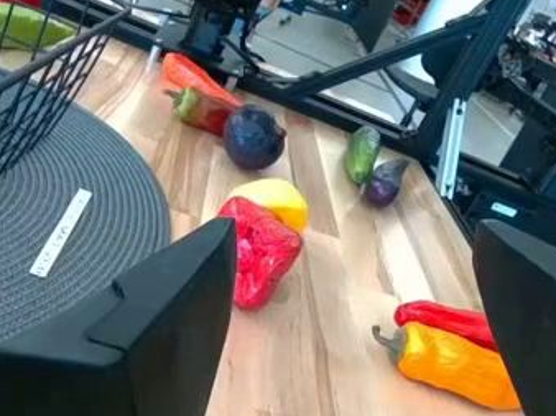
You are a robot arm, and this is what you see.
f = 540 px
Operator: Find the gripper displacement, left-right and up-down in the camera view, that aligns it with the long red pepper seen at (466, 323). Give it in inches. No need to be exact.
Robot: 4 inches to the right / 8 inches down.
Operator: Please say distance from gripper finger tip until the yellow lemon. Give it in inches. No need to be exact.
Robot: ~12 inches.
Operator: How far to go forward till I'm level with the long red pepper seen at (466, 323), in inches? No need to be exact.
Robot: ~10 inches.
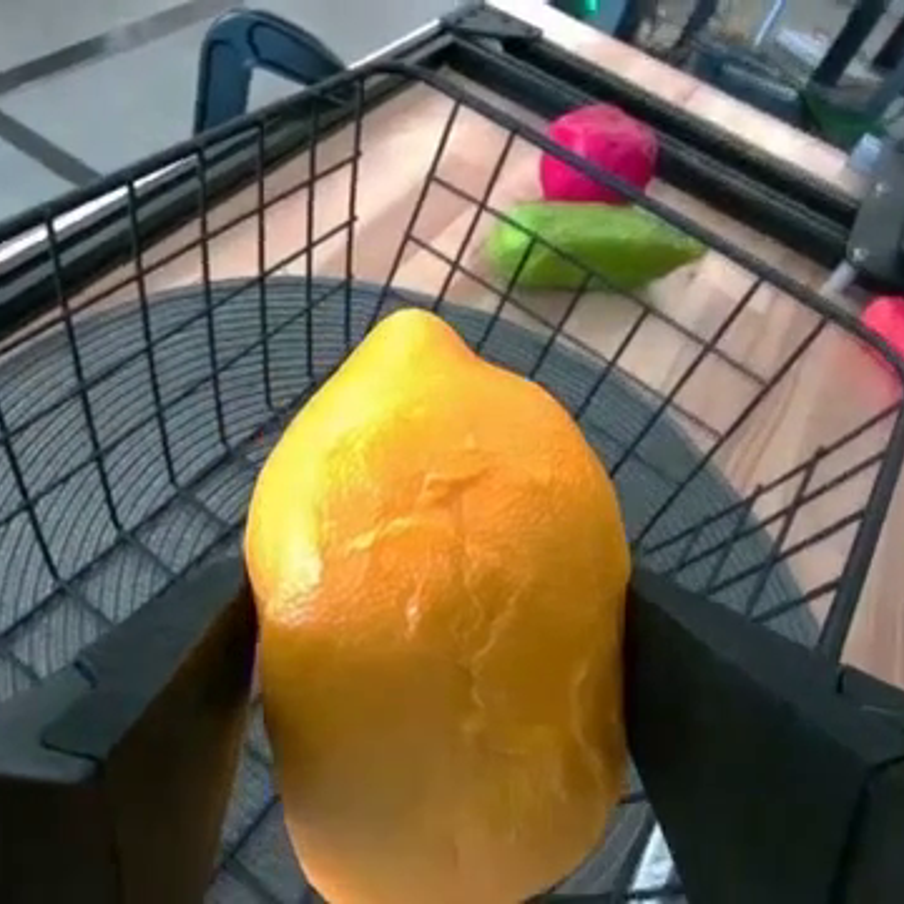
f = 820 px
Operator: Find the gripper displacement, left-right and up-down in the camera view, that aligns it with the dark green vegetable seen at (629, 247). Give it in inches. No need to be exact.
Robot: 5 inches to the right / 1 inch up.
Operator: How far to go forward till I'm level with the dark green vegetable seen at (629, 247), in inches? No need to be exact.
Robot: ~14 inches.
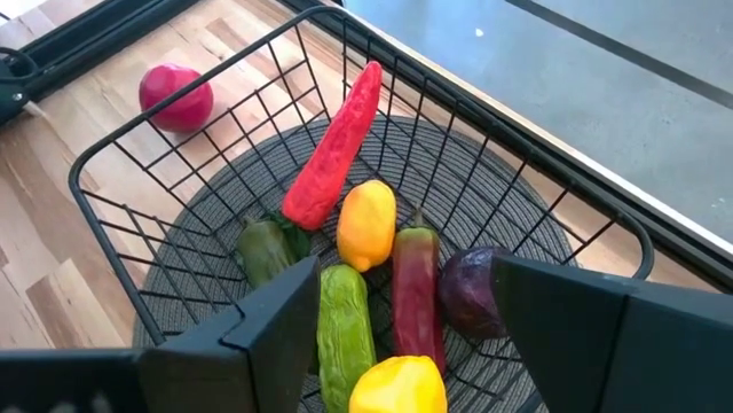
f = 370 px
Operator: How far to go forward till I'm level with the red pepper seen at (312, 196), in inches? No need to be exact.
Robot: ~7 inches.
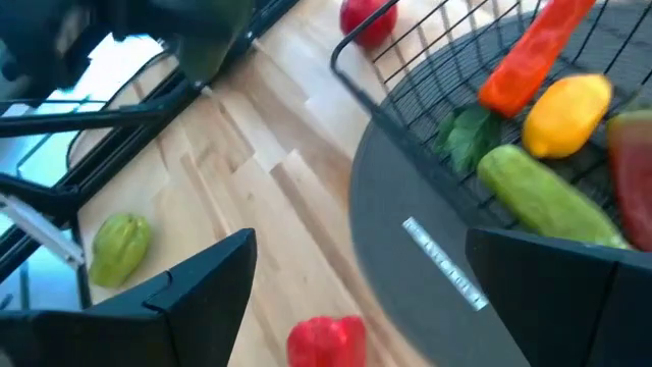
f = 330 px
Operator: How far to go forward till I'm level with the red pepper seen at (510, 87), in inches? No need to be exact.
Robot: ~8 inches.
